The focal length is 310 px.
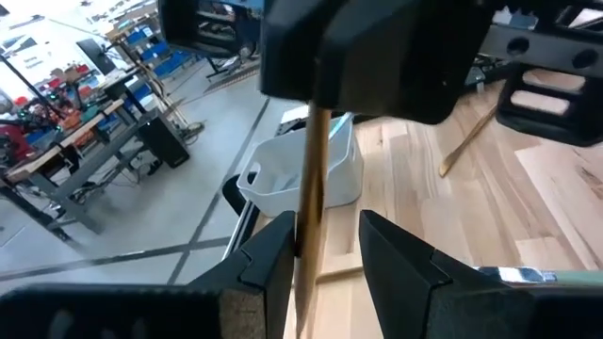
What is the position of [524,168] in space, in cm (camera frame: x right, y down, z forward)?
(28.0, -0.5, 38.4)

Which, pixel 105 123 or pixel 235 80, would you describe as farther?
pixel 235 80

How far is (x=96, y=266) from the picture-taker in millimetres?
2563

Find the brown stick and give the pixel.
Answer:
[311, 188]

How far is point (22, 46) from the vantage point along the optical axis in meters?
3.483

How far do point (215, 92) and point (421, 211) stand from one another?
5304 millimetres

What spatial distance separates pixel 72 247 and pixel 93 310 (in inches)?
153.36

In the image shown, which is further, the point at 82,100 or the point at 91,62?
the point at 91,62

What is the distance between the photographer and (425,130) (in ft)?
1.757

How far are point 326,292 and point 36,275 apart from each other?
12.273 feet

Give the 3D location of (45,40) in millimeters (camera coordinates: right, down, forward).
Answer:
(-3124, -1604, 3661)

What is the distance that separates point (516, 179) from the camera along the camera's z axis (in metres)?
0.377

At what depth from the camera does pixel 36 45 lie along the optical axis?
3.582 meters

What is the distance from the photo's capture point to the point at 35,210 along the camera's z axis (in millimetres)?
3014

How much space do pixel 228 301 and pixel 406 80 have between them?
8.7 cm

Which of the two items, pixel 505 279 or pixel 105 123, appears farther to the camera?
pixel 105 123

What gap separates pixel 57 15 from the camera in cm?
378.6

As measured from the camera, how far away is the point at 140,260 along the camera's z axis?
2.329 meters
